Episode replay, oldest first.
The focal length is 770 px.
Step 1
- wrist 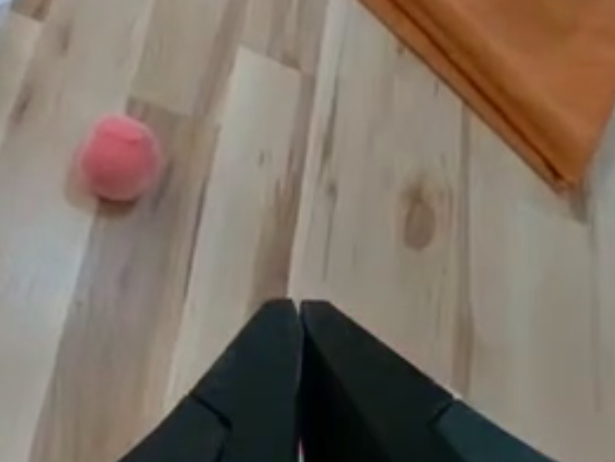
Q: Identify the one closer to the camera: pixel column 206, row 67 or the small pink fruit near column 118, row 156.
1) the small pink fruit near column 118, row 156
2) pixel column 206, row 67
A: 1) the small pink fruit near column 118, row 156
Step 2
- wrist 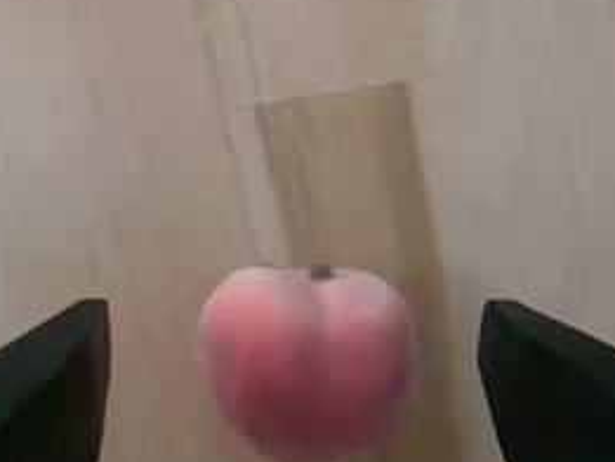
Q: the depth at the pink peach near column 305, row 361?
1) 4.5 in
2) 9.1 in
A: 1) 4.5 in
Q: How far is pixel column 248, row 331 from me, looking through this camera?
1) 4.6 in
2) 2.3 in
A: 1) 4.6 in
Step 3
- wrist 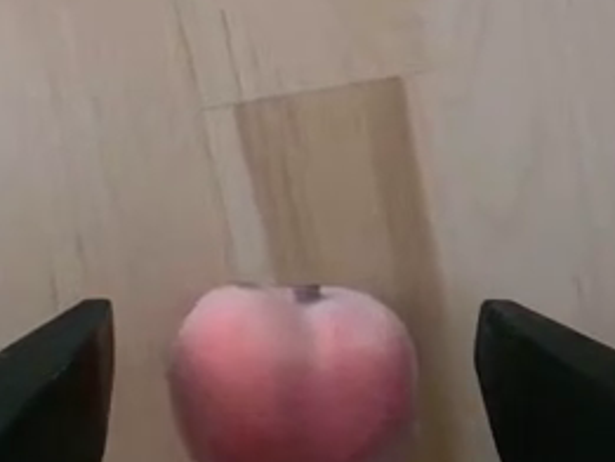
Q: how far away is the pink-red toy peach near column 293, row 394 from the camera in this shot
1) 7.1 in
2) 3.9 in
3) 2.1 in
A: 2) 3.9 in
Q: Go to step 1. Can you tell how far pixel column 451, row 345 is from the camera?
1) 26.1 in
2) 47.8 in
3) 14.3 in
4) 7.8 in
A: 3) 14.3 in
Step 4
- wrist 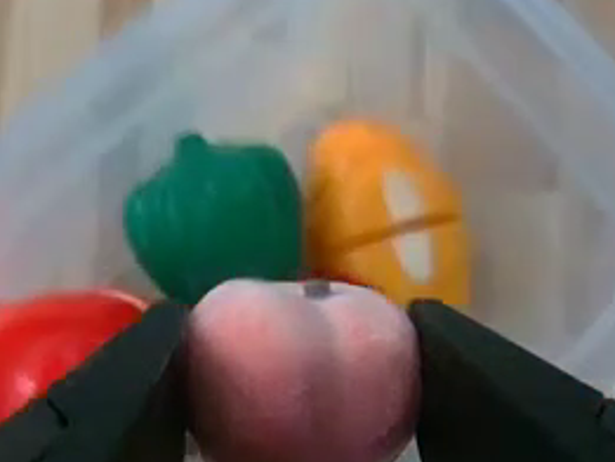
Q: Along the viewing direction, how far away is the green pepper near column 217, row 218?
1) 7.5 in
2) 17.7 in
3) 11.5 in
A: 1) 7.5 in
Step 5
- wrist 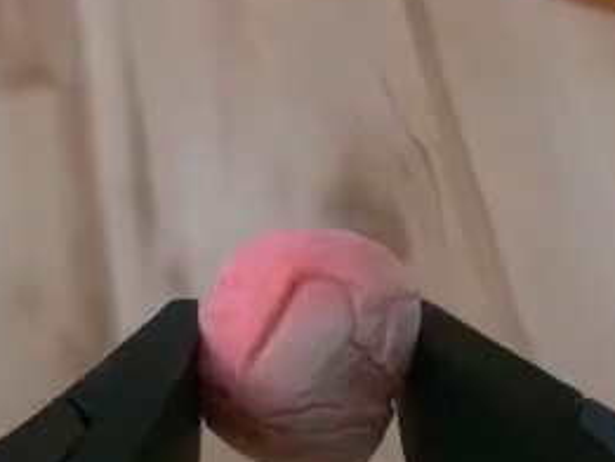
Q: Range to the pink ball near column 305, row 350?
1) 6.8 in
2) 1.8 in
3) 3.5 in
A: 3) 3.5 in
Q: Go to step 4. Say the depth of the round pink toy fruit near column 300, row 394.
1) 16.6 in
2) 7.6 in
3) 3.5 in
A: 3) 3.5 in
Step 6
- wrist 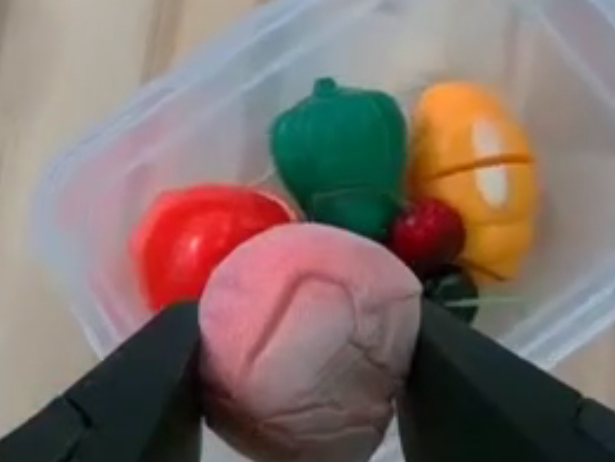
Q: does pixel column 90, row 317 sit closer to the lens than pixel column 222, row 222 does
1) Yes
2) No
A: 2) No
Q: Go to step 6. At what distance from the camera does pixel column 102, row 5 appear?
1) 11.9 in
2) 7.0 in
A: 1) 11.9 in
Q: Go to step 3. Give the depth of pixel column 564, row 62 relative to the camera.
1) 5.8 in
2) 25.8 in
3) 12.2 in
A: 1) 5.8 in
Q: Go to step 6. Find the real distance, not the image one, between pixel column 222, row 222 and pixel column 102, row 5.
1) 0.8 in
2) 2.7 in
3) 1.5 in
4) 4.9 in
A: 4) 4.9 in
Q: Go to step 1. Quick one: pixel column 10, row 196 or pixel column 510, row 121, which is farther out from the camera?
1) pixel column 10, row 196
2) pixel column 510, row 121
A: 2) pixel column 510, row 121
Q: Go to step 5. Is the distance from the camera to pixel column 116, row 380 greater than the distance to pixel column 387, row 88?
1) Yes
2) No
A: 2) No
